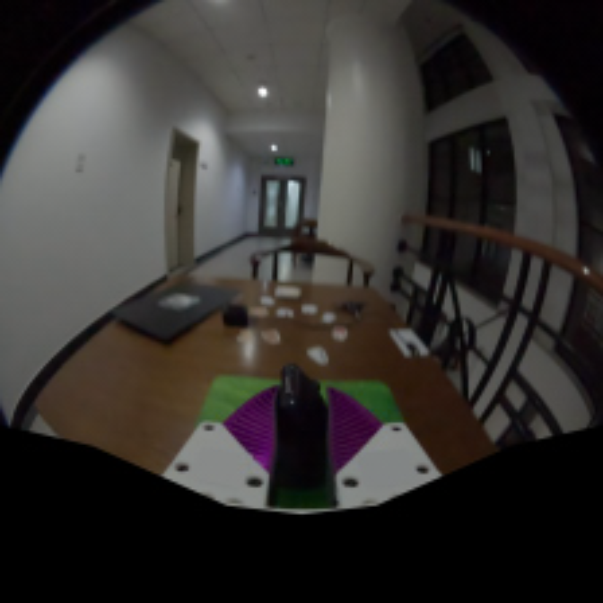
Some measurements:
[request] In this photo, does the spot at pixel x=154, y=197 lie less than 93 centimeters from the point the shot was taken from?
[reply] Nope
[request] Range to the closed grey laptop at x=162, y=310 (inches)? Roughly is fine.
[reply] 18 inches, roughly.
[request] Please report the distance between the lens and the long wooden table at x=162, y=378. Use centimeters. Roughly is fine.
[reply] It's 28 centimeters away.
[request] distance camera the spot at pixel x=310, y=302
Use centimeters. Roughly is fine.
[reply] 58 centimeters from the camera.
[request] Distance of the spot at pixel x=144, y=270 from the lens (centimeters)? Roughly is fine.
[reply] The depth is 204 centimeters.
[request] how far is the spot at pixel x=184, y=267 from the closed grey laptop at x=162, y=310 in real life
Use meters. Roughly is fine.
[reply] Approximately 2.97 meters.
